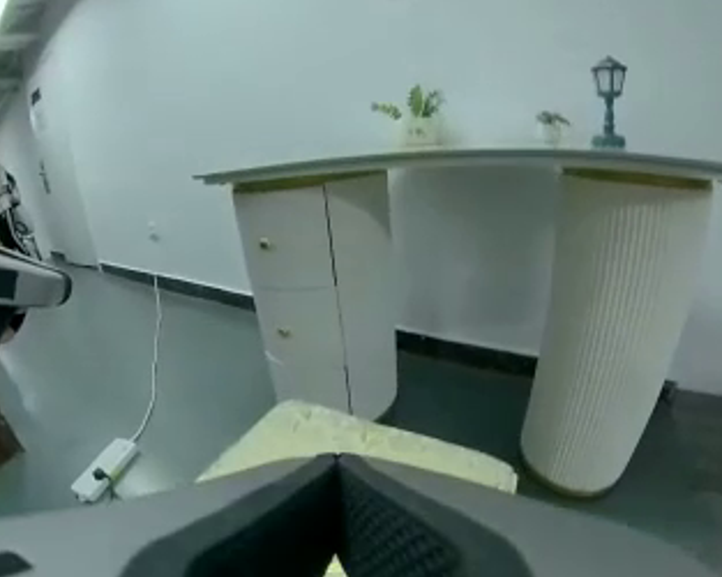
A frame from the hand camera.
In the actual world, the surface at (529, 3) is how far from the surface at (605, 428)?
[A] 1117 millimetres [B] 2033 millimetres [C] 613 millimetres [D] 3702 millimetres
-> A
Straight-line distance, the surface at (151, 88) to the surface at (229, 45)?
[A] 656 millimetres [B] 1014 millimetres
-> A
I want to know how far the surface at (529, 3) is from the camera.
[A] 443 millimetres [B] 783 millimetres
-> B
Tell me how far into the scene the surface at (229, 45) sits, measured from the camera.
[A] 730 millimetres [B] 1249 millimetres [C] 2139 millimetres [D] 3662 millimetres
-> B
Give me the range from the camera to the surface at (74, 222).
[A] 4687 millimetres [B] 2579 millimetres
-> B
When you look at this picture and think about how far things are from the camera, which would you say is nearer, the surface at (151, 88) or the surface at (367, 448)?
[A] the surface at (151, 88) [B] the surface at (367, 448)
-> B
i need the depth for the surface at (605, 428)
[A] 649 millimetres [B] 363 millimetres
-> A
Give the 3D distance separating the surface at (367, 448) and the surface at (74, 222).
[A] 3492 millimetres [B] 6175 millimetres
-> A
